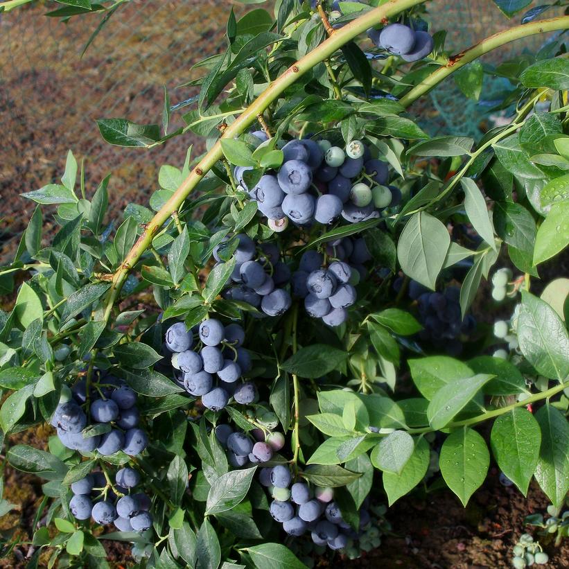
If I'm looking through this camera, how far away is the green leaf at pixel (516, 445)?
From the viewpoint of this photo, the green leaf at pixel (516, 445) is 44.9 centimeters away.
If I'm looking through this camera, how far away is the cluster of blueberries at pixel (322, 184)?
From the viewpoint of this photo, the cluster of blueberries at pixel (322, 184) is 46.9 centimeters away.
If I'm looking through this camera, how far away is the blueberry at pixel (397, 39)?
From the viewpoint of this photo, the blueberry at pixel (397, 39) is 45.0 centimeters away.
